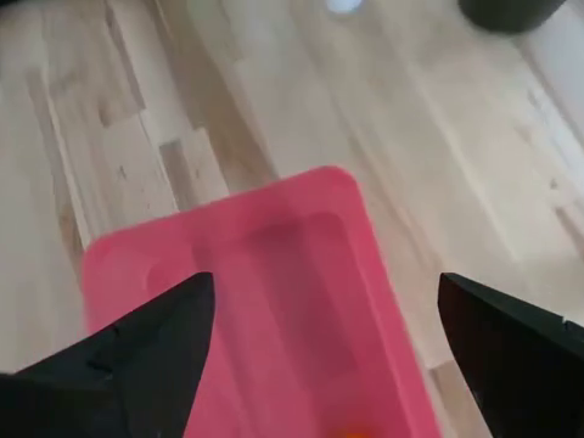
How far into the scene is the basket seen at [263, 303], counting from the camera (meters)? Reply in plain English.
The z-distance from the camera to the basket seen at [263, 303] is 0.301 meters.

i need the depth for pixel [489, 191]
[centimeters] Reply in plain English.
In this image, the depth of pixel [489, 191] is roughly 30.1 centimeters.

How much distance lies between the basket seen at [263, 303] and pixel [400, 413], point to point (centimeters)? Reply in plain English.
The 3D distance between the basket seen at [263, 303] and pixel [400, 413] comes to 12.4 centimeters.

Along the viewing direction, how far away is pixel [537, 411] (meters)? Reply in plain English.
Relative to the camera, pixel [537, 411] sits at a depth of 0.069 meters.

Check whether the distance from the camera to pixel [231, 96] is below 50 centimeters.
Yes.

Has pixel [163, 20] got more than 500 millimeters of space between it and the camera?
No.

